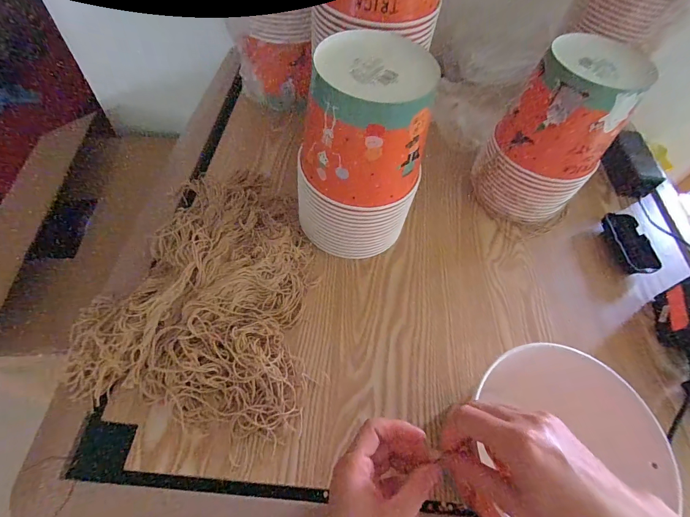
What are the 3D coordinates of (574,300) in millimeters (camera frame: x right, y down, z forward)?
(327, 60, 497)

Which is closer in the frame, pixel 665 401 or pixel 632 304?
pixel 665 401

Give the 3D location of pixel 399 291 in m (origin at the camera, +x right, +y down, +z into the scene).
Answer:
(0.076, 0.047, 0.490)

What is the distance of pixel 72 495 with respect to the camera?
0.34 m

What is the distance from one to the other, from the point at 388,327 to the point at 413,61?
1.030 feet

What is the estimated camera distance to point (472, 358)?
0.45 m

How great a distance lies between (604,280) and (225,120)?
685 millimetres

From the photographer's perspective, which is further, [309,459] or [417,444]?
[309,459]

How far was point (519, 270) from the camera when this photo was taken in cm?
52.5

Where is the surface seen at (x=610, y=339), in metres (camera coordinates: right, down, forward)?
(0.354, 0.107, 0.465)

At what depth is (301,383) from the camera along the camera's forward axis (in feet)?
1.34

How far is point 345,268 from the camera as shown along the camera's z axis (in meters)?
0.50

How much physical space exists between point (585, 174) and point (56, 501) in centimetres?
74.2

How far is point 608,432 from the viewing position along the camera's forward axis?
1.080 ft

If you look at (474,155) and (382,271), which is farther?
(474,155)

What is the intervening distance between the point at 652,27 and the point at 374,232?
564 millimetres

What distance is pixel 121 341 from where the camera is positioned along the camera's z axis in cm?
37.4

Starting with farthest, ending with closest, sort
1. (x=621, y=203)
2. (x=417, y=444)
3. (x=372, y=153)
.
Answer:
1. (x=621, y=203)
2. (x=372, y=153)
3. (x=417, y=444)

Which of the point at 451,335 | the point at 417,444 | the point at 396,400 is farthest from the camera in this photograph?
the point at 451,335

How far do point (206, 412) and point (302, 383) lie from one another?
106 mm

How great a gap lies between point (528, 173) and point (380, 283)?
27.4 cm

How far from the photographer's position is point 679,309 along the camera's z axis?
461 millimetres

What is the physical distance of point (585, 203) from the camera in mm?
596
